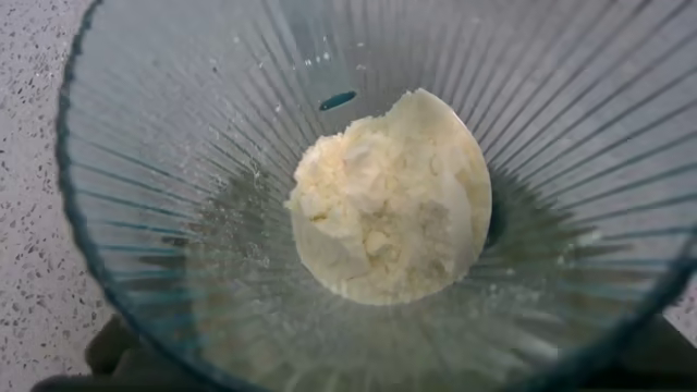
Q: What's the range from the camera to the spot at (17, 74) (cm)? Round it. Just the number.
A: 19
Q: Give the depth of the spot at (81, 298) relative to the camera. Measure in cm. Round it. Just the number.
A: 15
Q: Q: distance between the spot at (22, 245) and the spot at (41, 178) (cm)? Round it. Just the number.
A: 3
